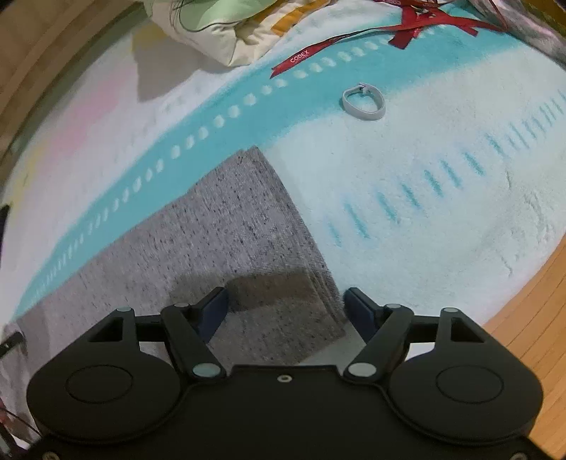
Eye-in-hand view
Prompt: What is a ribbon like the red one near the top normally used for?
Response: Tying or decorating things

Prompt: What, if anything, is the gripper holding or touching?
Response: The gripper's fingers are at a piece of grey cloth, which is bunched up between them.

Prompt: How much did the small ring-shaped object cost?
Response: Can't tell from the photo

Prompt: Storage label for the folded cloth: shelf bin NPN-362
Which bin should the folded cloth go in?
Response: NPN-362

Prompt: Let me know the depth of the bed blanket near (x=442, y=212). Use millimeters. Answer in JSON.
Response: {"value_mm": 151}

